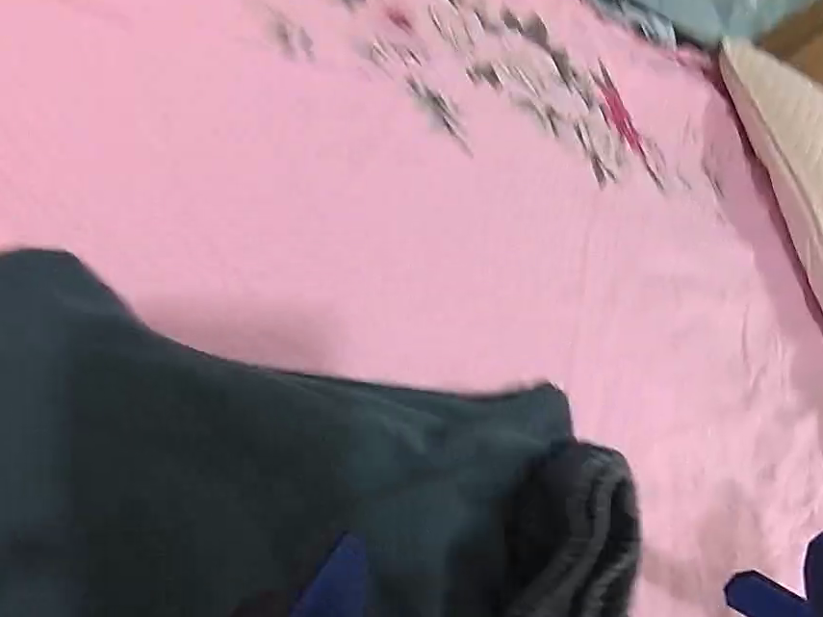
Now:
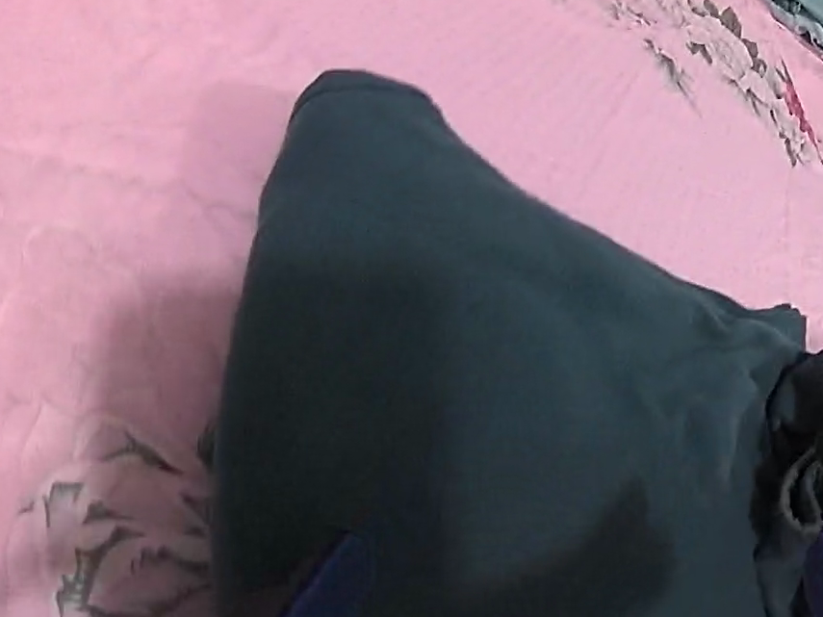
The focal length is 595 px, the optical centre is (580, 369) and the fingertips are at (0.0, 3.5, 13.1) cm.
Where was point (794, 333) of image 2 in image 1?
[548, 422]
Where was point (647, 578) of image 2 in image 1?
out of view
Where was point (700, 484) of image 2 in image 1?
out of view
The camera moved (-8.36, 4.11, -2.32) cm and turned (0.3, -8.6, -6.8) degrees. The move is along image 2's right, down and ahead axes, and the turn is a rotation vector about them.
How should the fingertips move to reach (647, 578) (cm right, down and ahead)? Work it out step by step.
Match in image 1: out of view, so can't triangulate
Depth ≈ 17.9 cm
Right of the camera ≈ 2.1 cm
Down from the camera ≈ 6.6 cm
Offset = (right, down, depth) - fingertips = (2.1, 6.6, 17.9) - (0.0, 3.5, 13.1) = (2.1, 3.1, 4.8) cm
Between the fingers? no
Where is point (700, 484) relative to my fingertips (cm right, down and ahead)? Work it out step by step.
Match in image 1: out of view, so can't triangulate
Depth ≈ 20.5 cm
Right of the camera ≈ 4.2 cm
Down from the camera ≈ 4.1 cm
Offset = (right, down, depth) - fingertips = (4.2, 4.1, 20.5) - (0.0, 3.5, 13.1) = (4.2, 0.6, 7.4) cm
Between the fingers? no
